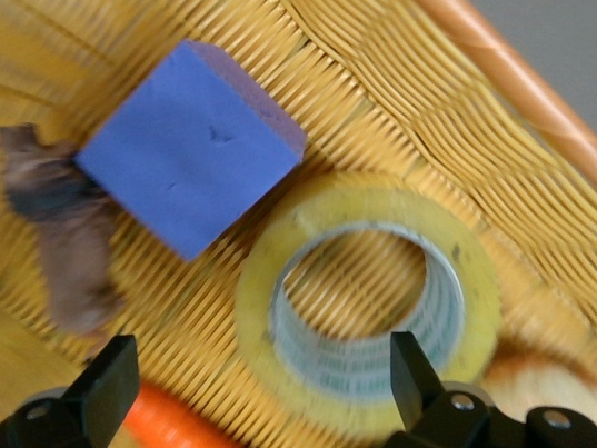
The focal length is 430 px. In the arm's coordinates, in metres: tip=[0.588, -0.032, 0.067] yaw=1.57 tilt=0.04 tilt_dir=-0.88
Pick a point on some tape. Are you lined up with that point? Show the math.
Tape: at (331, 381)
Where the gripper would land: (269, 315)
Offset right in the picture ≈ 0.027 m
Offset up in the picture ≈ -0.037 m
Picture right, in the arm's axes = (cos(yaw), sin(yaw)) = (cos(1.57), sin(1.57)) = (0.001, 1.000)
Picture up, in the arm's axes = (-sin(yaw), cos(yaw)) = (-1.000, 0.001)
Move = offset right * picture right + offset up * picture up = 0.027 * (0.001, 1.000) + (-0.037) * (-1.000, 0.001) = (0.037, 0.027) m
Target = tip + move = (0.588, -0.032) + (0.037, 0.027) = (0.625, -0.005) m
Length of the move = sqrt(0.037^2 + 0.027^2) = 0.046 m
Lined up (within 0.02 m)? 0.046 >= 0.02, so no
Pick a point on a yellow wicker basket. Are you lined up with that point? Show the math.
Yellow wicker basket: at (60, 8)
Where the gripper would land: (269, 315)
Offset right in the picture ≈ -0.084 m
Offset up in the picture ≈ 0.129 m
Picture right, in the arm's axes = (cos(yaw), sin(yaw)) = (cos(1.57), sin(1.57)) = (0.001, 1.000)
Picture up, in the arm's axes = (-sin(yaw), cos(yaw)) = (-1.000, 0.001)
Move = offset right * picture right + offset up * picture up = -0.084 * (0.001, 1.000) + 0.129 * (-1.000, 0.001) = (-0.129, -0.084) m
Target = tip + move = (0.588, -0.032) + (-0.129, -0.084) = (0.459, -0.116) m
Length of the move = sqrt((-0.129)^2 + (-0.084)^2) = 0.154 m
Lined up (within 0.02 m)? 0.154 >= 0.02, so no
